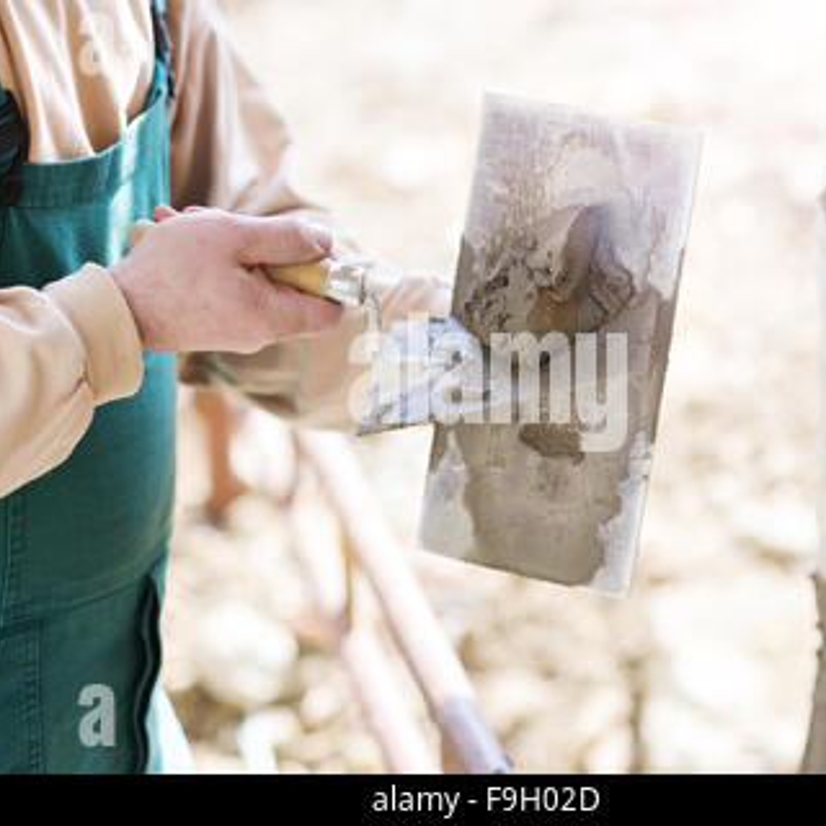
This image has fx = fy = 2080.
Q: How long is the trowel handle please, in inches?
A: 4.5 inches
